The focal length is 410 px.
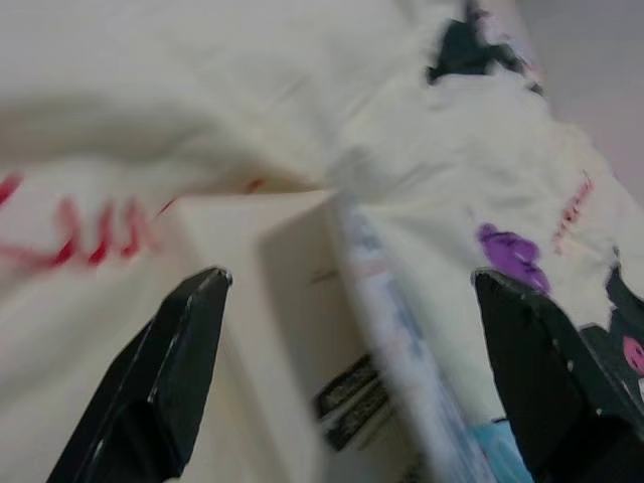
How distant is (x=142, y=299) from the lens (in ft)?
0.445

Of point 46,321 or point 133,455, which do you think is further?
point 46,321

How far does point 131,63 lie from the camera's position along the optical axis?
0.152 metres

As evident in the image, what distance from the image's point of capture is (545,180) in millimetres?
456

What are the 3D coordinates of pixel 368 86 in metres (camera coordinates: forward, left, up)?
(0.294, -0.031, 0.111)

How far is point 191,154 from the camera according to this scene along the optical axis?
16.3cm

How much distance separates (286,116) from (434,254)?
0.434 feet

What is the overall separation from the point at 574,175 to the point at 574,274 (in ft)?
0.566

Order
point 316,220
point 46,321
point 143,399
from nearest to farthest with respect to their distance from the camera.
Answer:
point 143,399 → point 46,321 → point 316,220

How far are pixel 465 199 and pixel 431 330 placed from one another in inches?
4.93

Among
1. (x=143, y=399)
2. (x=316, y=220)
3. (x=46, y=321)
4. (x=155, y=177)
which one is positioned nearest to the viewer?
(x=143, y=399)

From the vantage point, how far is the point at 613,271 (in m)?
0.506

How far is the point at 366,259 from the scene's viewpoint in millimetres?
166

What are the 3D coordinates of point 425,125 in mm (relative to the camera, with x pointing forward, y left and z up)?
(331, -81, 94)

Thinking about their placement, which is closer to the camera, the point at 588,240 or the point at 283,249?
the point at 283,249

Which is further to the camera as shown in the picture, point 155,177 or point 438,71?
point 438,71

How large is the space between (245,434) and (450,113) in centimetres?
33.7

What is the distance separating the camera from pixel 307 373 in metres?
0.158

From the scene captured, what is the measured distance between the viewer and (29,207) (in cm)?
11.8

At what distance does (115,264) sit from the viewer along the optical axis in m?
0.133

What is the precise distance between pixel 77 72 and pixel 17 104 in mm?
24

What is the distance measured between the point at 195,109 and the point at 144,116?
0.083ft

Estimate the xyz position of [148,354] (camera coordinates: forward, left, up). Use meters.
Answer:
(0.073, 0.032, -0.020)
